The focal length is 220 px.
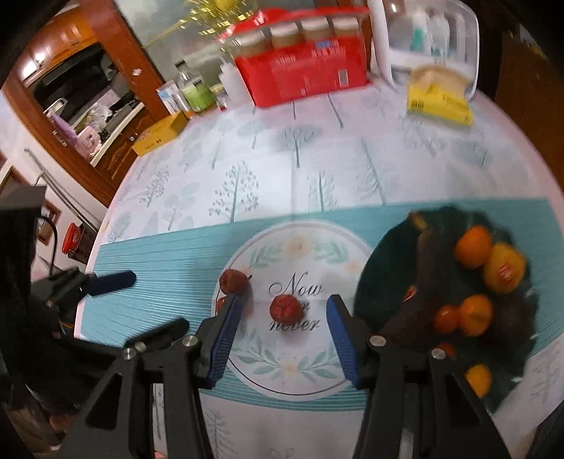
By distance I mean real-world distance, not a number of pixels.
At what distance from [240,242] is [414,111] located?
14.88 inches

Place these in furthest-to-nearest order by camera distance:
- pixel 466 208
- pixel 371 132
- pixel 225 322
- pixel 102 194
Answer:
pixel 102 194 > pixel 371 132 > pixel 466 208 > pixel 225 322

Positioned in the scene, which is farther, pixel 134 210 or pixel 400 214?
pixel 134 210

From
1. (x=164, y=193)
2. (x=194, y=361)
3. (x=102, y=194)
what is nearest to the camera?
(x=194, y=361)

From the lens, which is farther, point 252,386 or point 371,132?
point 371,132

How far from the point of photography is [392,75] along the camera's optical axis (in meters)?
0.33

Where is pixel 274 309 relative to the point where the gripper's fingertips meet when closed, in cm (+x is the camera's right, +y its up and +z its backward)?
(-1.0, -2.6, -6.7)

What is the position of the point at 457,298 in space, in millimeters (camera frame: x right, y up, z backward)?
(176, -56, -160)

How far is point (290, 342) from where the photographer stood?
200 millimetres

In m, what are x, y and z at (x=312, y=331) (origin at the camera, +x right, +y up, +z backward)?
(0.029, -0.087, -0.200)

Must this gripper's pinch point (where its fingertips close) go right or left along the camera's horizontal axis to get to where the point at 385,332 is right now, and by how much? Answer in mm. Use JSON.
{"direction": "right", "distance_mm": 83}

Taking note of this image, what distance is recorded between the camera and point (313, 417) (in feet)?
0.51

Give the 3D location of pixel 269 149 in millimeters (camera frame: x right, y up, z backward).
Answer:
(-23, 161, -348)

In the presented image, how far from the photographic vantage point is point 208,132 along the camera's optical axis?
45.4 centimetres

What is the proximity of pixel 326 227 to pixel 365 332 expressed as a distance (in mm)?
177

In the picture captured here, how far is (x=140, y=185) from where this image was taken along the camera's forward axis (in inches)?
17.61

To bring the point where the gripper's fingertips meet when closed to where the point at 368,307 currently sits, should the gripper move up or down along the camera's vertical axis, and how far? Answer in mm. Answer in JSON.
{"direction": "down", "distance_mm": 20}

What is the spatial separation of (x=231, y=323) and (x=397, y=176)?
0.891ft

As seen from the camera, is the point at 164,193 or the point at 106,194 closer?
the point at 164,193

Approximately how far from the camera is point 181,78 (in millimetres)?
418

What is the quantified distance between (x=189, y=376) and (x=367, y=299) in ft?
0.53

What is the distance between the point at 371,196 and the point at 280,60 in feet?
1.09

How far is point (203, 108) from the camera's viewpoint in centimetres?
50.6

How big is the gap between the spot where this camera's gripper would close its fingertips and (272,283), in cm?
10.7

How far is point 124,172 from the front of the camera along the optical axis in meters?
1.13

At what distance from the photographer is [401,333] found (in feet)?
0.47

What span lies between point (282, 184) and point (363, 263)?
0.16 meters
